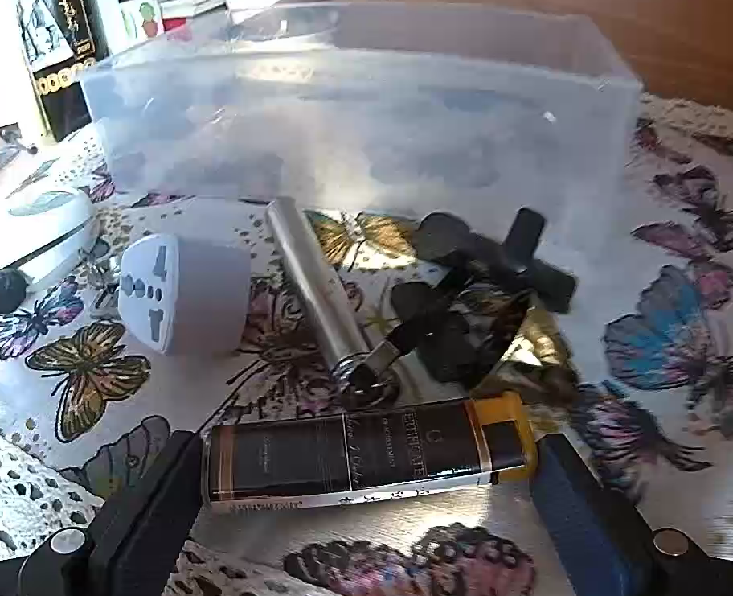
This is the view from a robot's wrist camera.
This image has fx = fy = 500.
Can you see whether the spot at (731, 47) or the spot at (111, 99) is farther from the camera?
the spot at (731, 47)

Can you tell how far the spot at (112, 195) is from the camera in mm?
248 millimeters

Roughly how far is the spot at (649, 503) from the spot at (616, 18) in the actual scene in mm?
401 millimeters

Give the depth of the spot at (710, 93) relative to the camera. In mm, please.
341 millimeters

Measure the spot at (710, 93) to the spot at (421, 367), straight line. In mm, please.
410 millimeters

